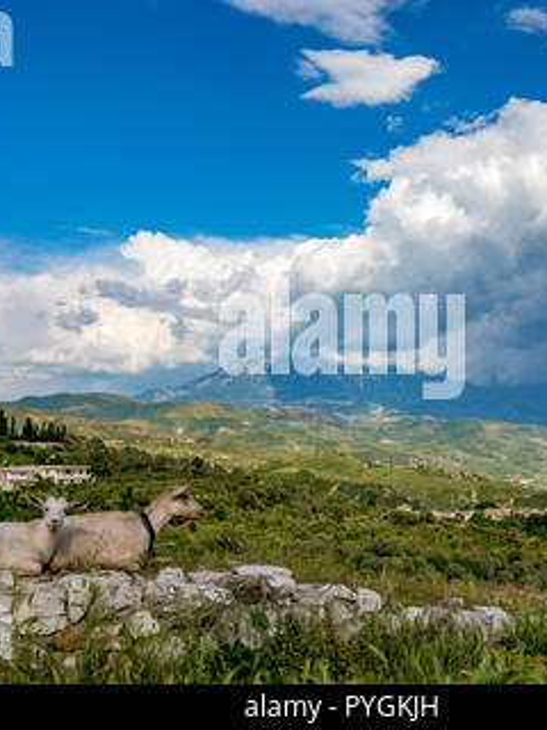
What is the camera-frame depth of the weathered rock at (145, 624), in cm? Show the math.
Edges: (125, 624), (160, 625)
Real size across the view ≈ 37.1 cm
Apparent size = √((160 − 125)² + (625 − 624)²) = 35 px
Focal length ≈ 550 px
Distance from the camera = focal length × real size ÷ apparent size = 550 × 37.1 ÷ 35 = 583.0 cm
